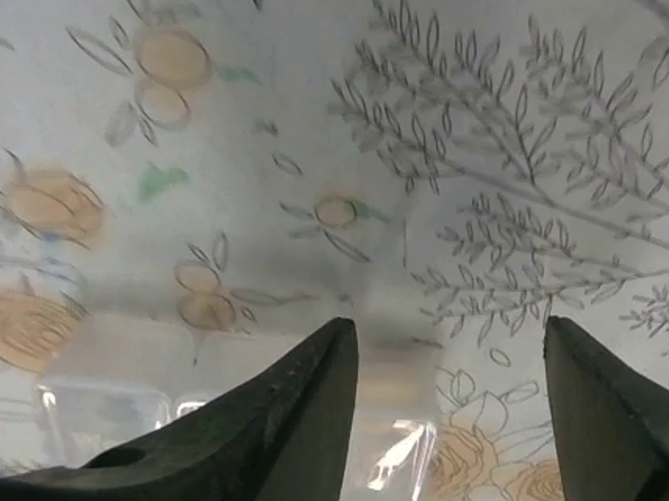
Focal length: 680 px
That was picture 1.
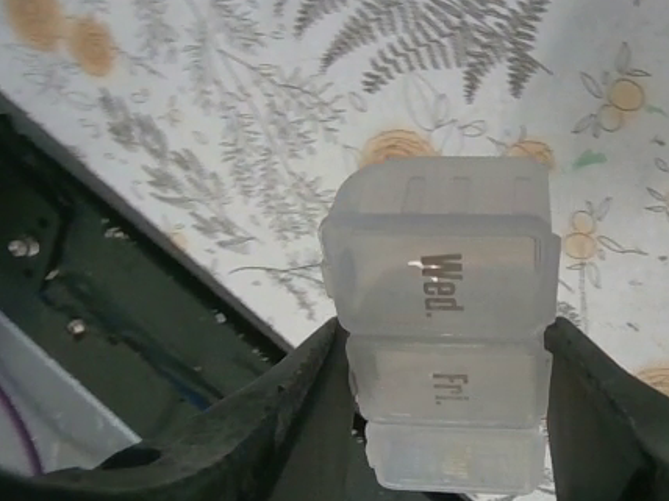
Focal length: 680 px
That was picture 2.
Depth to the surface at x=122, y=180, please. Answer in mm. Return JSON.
{"result_mm": 375}
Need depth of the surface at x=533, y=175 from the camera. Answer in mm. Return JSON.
{"result_mm": 120}
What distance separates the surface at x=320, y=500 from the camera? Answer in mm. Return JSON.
{"result_mm": 111}
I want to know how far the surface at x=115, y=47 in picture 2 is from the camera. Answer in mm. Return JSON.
{"result_mm": 347}
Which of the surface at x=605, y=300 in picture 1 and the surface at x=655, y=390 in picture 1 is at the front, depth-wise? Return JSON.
{"result": "surface at x=655, y=390 in picture 1"}
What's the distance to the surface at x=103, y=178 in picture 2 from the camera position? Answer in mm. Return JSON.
{"result_mm": 382}
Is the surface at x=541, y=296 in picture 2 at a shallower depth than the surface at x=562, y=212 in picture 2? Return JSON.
{"result": true}
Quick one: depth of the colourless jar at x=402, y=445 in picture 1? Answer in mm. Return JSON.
{"result_mm": 178}
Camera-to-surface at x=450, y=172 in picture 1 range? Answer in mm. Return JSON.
{"result_mm": 136}
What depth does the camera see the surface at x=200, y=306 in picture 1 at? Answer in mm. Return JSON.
{"result_mm": 164}
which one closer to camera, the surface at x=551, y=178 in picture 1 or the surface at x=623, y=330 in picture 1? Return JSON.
{"result": "surface at x=551, y=178 in picture 1"}
